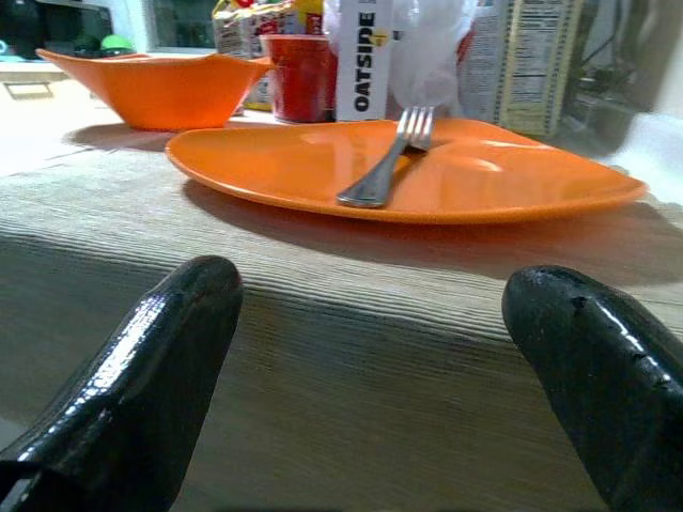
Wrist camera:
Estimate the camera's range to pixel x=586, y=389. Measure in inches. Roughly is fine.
3 inches.
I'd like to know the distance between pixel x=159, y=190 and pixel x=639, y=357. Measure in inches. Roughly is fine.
8 inches.
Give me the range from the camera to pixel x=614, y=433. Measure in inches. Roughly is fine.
3 inches.
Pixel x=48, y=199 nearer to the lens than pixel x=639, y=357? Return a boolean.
False
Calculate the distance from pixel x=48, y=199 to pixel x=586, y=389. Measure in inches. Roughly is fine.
9 inches.
